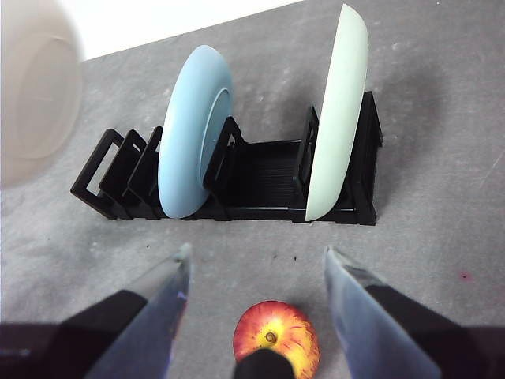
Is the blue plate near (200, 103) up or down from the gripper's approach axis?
up
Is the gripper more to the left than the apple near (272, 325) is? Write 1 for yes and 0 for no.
1
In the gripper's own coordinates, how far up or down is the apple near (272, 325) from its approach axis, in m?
0.141 m down
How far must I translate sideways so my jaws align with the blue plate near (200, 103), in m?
0.054 m to the left
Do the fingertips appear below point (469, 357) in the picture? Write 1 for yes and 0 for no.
0
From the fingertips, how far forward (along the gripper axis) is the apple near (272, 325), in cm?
~11.9 cm
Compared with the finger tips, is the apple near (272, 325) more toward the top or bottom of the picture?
bottom
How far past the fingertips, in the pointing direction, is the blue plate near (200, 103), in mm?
~229 mm
